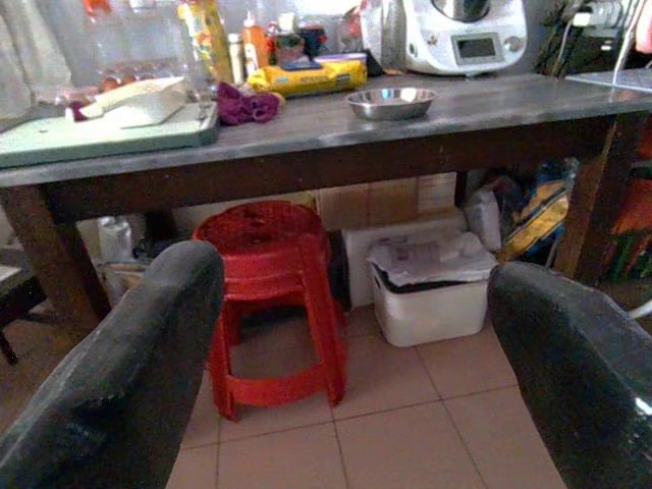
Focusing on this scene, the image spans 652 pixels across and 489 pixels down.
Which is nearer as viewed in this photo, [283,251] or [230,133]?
[230,133]

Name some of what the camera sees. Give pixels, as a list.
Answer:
- white bin [433, 294]

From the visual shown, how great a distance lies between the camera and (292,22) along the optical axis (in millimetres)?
1104

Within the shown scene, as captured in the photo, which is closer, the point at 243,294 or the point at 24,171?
the point at 24,171

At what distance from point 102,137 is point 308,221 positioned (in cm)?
44.6

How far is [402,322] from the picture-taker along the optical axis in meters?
1.15

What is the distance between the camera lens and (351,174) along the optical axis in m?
0.67

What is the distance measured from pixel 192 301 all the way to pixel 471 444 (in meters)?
1.02

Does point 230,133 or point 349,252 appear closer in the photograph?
point 230,133

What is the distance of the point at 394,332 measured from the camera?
1171 mm

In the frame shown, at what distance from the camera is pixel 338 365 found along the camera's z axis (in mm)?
990

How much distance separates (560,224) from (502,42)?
484 mm

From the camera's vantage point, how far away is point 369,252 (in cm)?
119.5

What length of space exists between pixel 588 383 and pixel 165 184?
0.65 metres

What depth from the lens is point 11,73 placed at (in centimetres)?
104.4

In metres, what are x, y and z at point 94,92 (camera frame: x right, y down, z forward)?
(-0.495, -0.318, 0.866)

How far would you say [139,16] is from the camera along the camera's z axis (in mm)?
1034

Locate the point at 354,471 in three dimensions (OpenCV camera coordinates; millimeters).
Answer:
(57, 503, 896)
